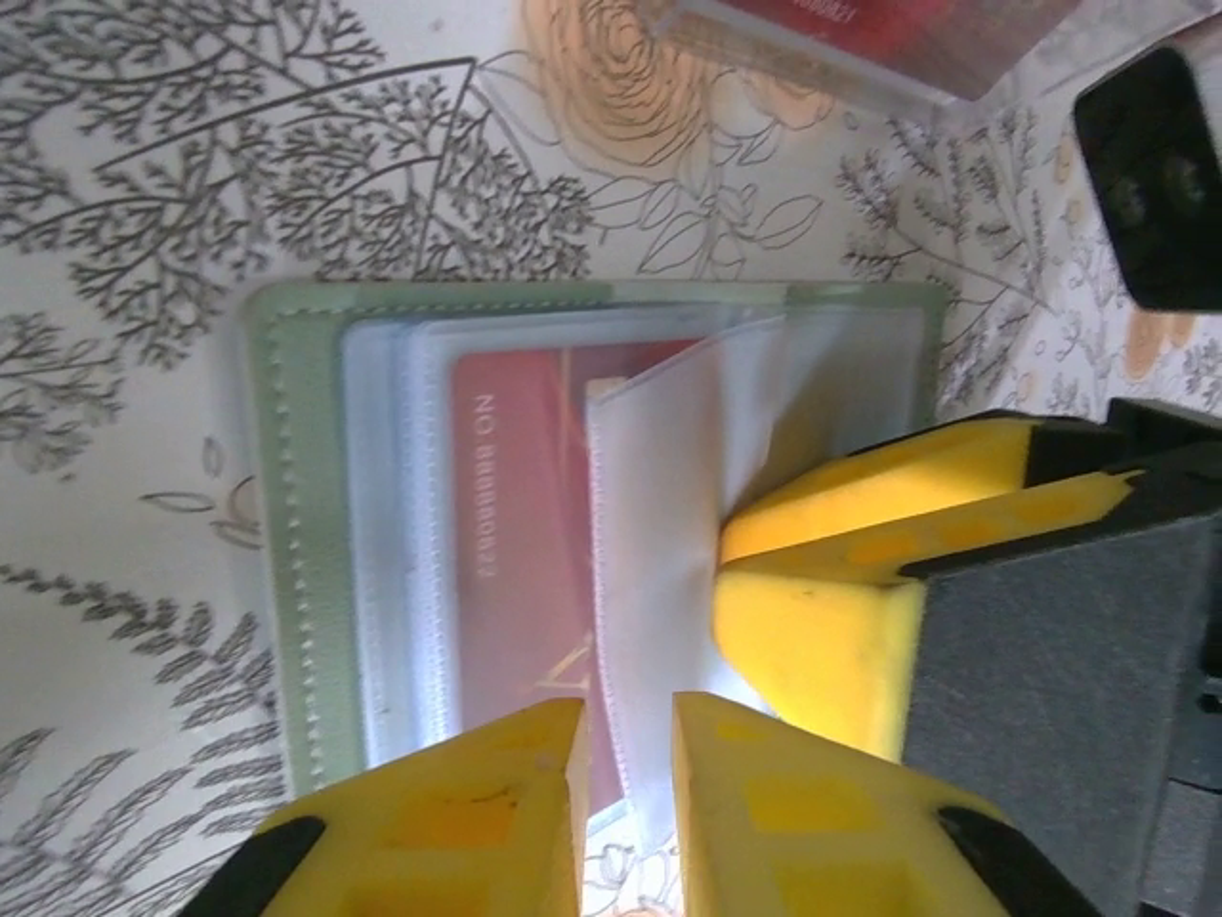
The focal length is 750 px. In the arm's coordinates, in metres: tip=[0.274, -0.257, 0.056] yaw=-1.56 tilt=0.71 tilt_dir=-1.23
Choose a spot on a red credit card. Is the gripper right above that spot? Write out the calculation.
Red credit card: pixel (506, 556)
Where the gripper would land: (489, 631)
Error right in the image ~ 0.004 m
Error up in the image ~ 0.012 m
Image right, in the arm's axes = (cos(yaw), sin(yaw)) = (cos(-1.56), sin(-1.56)) = (0.011, -1.000)
Image up, in the arm's axes = (-sin(yaw), cos(yaw)) = (1.000, 0.011)
Move = error right * image right + error up * image up = 0.004 * (0.011, -1.000) + 0.012 * (1.000, 0.011) = (0.012, -0.004) m
Goal = tip + move = (0.274, -0.257) + (0.012, -0.004) = (0.286, -0.261) m
Length of the move = sqrt(0.012**2 + (-0.004)**2) = 0.013 m
Lined up (within 0.02 m)? 0.013 < 0.02, so yes
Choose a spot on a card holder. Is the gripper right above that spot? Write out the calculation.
Card holder: pixel (296, 516)
Where the gripper would land: (489, 631)
Error right in the image ~ -0.026 m
Error up in the image ~ 0.024 m
Image right, in the arm's axes = (cos(yaw), sin(yaw)) = (cos(-1.56), sin(-1.56)) = (0.011, -1.000)
Image up, in the arm's axes = (-sin(yaw), cos(yaw)) = (1.000, 0.011)
Move = error right * image right + error up * image up = -0.026 * (0.011, -1.000) + 0.024 * (1.000, 0.011) = (0.024, 0.026) m
Goal = tip + move = (0.274, -0.257) + (0.024, 0.026) = (0.298, -0.231) m
Length of the move = sqrt(0.024**2 + 0.026**2) = 0.035 m
Lined up (within 0.02 m)? 0.035 >= 0.02, so no
